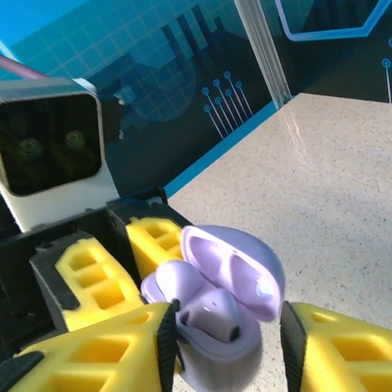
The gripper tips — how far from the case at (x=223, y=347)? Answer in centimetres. 0.8cm
